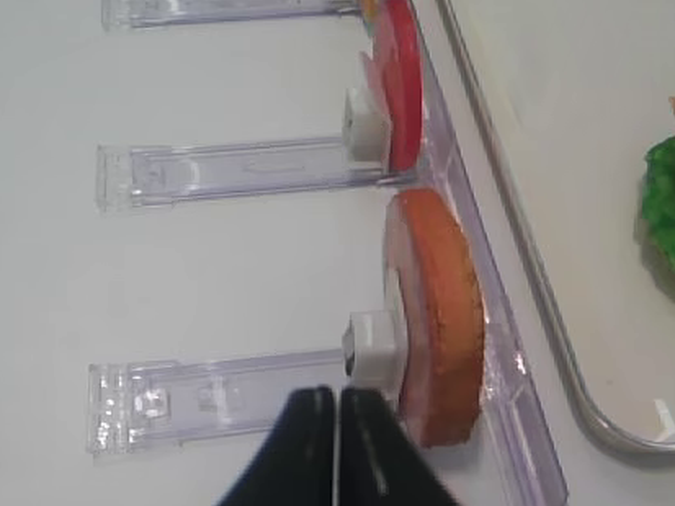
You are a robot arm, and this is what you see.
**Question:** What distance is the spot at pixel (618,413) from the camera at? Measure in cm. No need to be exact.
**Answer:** ~34 cm

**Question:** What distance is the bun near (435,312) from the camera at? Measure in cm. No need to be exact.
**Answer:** ~26 cm

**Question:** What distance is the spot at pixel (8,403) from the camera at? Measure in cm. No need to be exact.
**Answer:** ~36 cm

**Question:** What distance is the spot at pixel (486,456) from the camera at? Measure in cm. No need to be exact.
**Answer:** ~33 cm

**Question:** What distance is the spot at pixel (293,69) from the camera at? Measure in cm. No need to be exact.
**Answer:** ~48 cm

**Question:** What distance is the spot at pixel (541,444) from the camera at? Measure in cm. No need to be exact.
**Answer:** ~33 cm

